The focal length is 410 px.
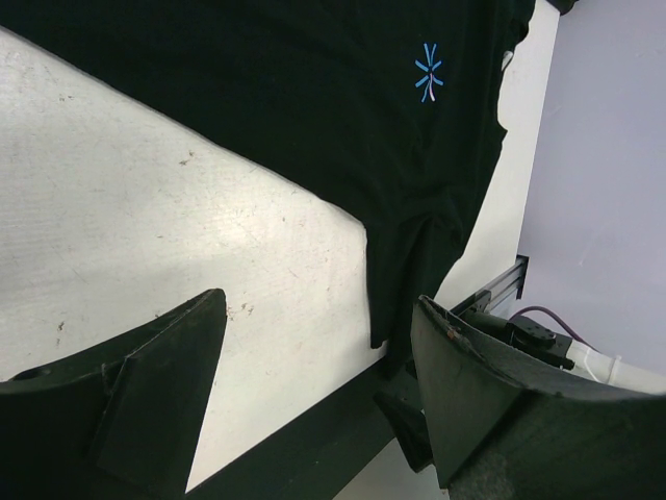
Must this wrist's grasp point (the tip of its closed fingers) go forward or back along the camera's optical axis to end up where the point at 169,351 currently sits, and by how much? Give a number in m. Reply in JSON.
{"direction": "back", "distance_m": 0.051}

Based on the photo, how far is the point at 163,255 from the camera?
0.706 feet

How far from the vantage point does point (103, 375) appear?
0.073 m

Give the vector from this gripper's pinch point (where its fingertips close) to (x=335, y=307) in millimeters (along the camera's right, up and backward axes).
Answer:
(9, -28, -198)

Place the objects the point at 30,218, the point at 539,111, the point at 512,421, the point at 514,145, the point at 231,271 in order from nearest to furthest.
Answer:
the point at 512,421, the point at 30,218, the point at 231,271, the point at 514,145, the point at 539,111

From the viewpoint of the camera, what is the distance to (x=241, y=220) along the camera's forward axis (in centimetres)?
25.0

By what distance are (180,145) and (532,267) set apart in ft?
2.595

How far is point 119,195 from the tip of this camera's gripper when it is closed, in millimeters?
112

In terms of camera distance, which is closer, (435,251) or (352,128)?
(352,128)

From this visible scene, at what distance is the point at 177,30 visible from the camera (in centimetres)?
19.1

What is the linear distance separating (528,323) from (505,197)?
0.206 meters

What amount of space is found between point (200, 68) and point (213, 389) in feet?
0.622

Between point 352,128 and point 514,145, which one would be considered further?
point 514,145

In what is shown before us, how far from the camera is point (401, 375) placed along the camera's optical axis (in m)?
0.483

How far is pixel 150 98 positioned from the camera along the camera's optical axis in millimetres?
191

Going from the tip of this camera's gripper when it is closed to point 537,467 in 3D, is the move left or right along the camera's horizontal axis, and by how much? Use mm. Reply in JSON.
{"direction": "right", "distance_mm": 36}

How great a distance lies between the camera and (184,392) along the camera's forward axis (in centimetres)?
10.9

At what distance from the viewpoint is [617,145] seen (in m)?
0.691

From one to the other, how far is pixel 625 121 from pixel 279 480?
757mm

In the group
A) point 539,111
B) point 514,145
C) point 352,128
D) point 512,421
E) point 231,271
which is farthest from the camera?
point 539,111

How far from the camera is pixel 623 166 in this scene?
2.267ft

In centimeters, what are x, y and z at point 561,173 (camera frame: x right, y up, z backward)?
(42.9, 15.1, -75.4)

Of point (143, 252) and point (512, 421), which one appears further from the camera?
point (143, 252)

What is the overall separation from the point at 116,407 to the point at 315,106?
23.4 cm

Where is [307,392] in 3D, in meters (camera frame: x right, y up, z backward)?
(-0.020, -0.116, -0.344)

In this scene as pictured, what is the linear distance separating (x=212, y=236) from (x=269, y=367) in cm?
11.4

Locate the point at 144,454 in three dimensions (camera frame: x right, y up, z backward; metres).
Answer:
(-0.040, -0.043, -0.087)
